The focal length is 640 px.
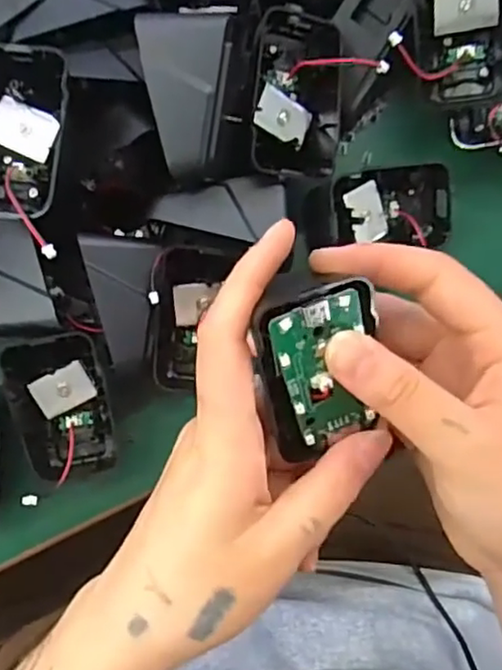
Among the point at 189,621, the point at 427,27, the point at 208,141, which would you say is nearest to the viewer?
the point at 189,621

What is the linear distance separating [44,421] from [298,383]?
0.14 metres

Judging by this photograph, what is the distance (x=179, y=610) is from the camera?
0.697ft

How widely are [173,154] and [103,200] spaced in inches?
2.19

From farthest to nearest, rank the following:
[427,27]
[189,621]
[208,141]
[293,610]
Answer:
[293,610] → [427,27] → [208,141] → [189,621]

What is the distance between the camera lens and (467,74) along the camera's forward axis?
1.015 ft

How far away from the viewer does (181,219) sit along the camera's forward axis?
0.29 m

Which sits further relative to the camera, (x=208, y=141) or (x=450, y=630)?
(x=450, y=630)

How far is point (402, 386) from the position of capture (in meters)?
0.21

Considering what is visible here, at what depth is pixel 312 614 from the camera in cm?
36.8

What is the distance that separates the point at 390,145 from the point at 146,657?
263 mm

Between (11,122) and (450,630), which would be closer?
(11,122)

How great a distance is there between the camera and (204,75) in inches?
10.55

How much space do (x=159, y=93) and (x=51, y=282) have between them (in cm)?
10.6

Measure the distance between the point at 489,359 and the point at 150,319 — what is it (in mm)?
143

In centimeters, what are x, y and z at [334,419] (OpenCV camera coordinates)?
(3.1, 3.2, 23.9)

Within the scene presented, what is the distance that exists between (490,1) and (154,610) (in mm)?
291

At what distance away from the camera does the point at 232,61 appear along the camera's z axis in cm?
27.7

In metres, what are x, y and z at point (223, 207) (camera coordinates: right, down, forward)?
(-0.013, -0.058, 0.297)

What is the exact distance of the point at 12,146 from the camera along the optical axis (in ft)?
0.91

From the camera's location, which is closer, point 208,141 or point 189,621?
point 189,621

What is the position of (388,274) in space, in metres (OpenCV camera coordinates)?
(0.048, -0.021, 0.228)

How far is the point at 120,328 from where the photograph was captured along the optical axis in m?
0.28
